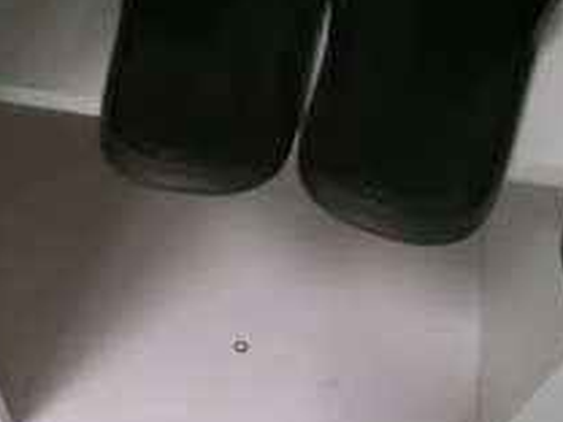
depth of pixel (512, 152) 33.7 cm or so.
Find the distance between pixel (112, 36) and the camera. Close to 35.3 cm.
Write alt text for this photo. Two dark, rounded, slipper-like objects sit side by side above a plain pale surface.
I'm checking: pixel (485, 350) further than 20 cm from the camera? (Y/N) Y
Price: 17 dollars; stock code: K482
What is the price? The price is 17 dollars.
Tell me if the black slippers @ (339, 1) is farther away than pixel (483, 304). (Y/N) N
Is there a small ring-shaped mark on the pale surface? Yes, there is.
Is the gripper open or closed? It looks open, with what seem to be its pale tips far apart in the bottom corners.
